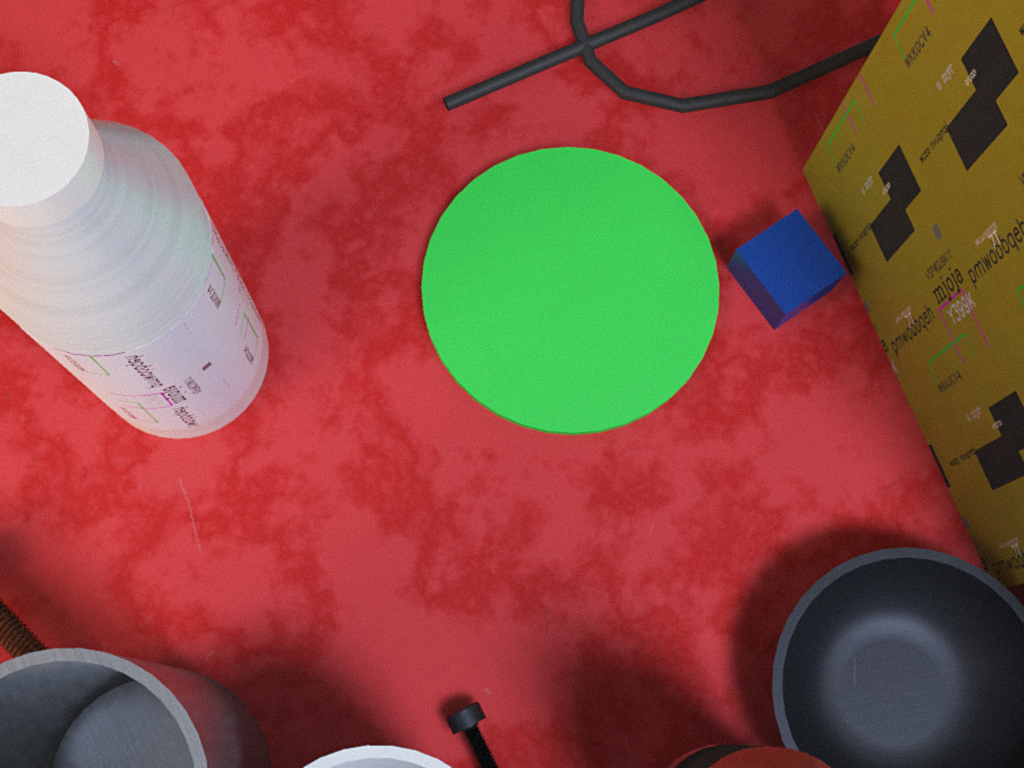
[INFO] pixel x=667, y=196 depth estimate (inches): 19.6
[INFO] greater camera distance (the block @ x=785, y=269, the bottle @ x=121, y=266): block
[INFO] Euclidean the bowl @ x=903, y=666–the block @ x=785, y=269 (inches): 5.1
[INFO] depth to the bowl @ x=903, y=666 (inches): 18.2
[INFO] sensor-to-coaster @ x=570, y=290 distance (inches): 19.2
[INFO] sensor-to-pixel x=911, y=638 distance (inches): 18.3
